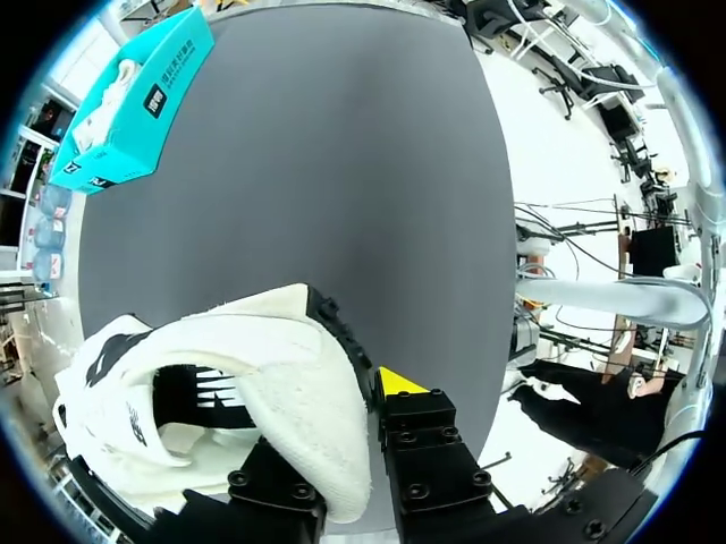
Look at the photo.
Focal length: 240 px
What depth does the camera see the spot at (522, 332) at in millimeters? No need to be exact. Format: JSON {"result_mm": 863}
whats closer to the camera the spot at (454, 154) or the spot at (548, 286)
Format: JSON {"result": "spot at (454, 154)"}
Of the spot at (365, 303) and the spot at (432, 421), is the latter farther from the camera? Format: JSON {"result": false}
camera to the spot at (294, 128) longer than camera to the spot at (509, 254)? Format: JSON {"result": false}
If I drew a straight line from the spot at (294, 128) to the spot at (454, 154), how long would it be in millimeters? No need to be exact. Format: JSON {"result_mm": 280}
